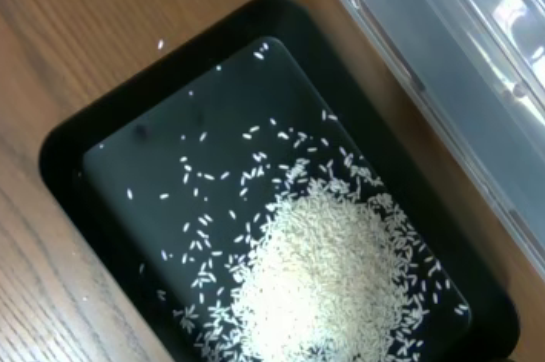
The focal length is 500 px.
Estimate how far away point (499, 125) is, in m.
0.300
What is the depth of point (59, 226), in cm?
31.9
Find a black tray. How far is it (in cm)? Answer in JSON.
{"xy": [186, 98], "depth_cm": 33.0}
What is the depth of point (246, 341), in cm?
32.5
